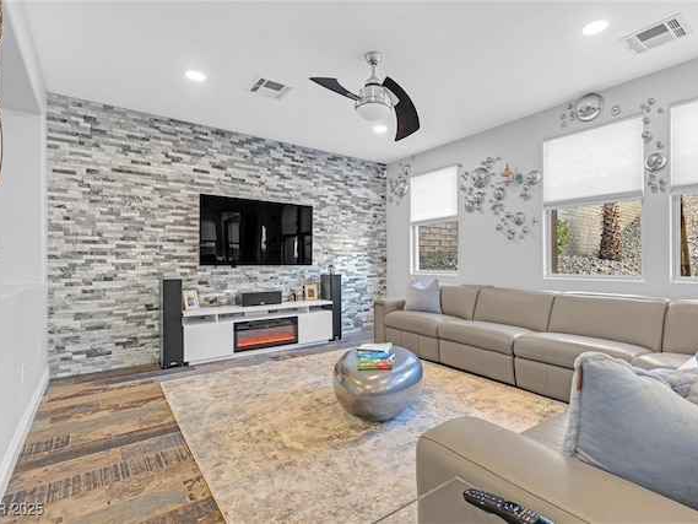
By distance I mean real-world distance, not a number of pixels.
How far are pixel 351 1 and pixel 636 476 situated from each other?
270 cm

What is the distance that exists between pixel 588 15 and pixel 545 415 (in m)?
2.74

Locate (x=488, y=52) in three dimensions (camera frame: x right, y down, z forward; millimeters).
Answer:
(1085, -1620, 2874)

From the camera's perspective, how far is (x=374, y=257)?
240 inches

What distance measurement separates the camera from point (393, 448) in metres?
2.22

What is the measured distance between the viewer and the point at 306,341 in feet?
16.3

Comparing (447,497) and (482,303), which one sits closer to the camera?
(447,497)

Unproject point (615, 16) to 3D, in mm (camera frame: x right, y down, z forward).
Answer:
(1772, -1630, 2432)

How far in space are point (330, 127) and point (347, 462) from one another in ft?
12.0

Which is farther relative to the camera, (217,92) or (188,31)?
(217,92)

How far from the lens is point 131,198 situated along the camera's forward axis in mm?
4169

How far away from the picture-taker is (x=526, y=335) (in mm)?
3223

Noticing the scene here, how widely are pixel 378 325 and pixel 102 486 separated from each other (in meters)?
3.27

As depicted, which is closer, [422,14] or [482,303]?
[422,14]

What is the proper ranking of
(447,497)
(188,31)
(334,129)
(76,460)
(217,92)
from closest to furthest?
(447,497)
(76,460)
(188,31)
(217,92)
(334,129)

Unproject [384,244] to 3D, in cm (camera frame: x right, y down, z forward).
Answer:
(60, -28, 622)

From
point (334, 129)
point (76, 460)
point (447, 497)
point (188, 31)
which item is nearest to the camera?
point (447, 497)

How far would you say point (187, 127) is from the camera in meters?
4.48

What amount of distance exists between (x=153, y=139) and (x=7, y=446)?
10.5 ft

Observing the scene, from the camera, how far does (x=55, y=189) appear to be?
3.80 m

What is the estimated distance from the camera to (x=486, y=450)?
0.97m

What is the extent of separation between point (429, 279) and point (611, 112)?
2929 mm

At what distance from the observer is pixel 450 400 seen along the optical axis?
2.95 meters
